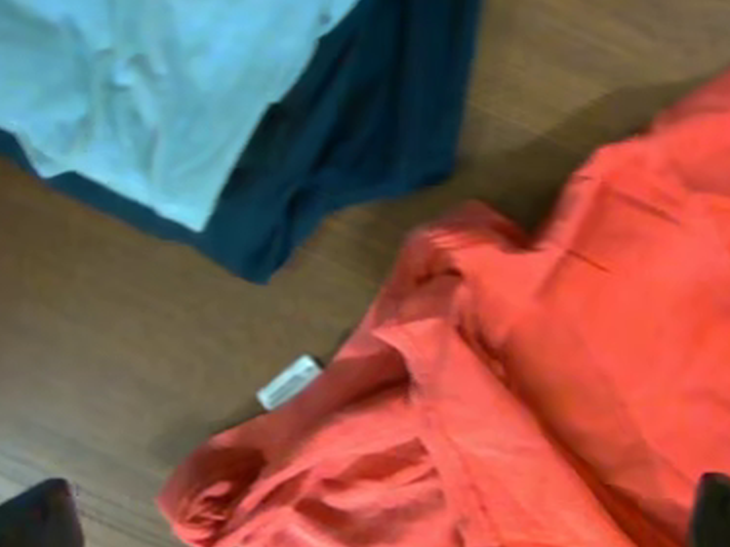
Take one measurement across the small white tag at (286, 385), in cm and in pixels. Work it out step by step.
Physical size ≈ 3.4 cm
Opposite edges: (262, 405), (315, 362)
Size in the image = √((315 − 262)² + (405 − 362)²) = 68 px
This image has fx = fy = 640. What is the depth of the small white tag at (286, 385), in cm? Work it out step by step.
Distance = focal length × physical size ÷ size in the image = 640 × 3.4 ÷ 68 = 32.0 cm
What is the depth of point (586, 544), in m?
0.295
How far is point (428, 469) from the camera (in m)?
0.302
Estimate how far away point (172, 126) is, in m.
0.241
